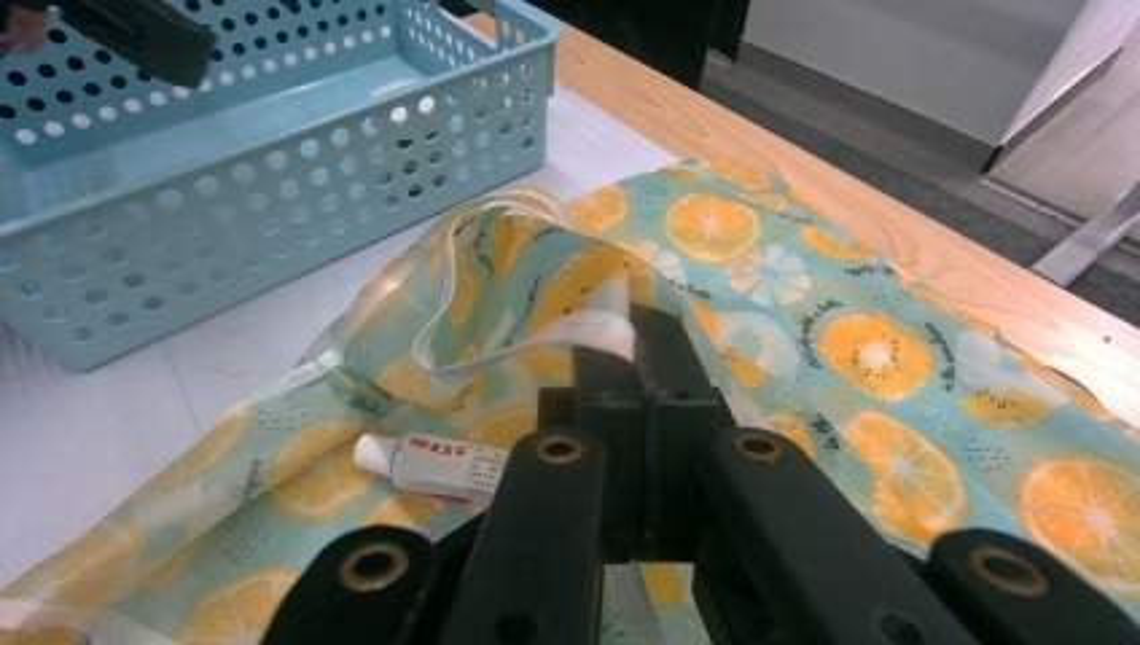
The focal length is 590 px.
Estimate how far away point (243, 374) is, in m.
0.265
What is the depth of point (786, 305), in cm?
28.6
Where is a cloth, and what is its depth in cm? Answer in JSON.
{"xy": [961, 439], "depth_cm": 23.8}
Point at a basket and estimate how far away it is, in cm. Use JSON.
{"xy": [184, 194], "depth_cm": 23.7}
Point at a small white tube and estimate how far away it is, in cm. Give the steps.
Position in the image: (434, 463)
Edge pixels: (422, 493), (434, 435)
Apparent size = √((434 − 422)² + (493 − 435)²) = 59 px
Real size ≈ 2.1 cm
Distance = focal length × real size ÷ apparent size = 590 × 2.1 ÷ 59 = 21.0 cm
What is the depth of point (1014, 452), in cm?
23.3
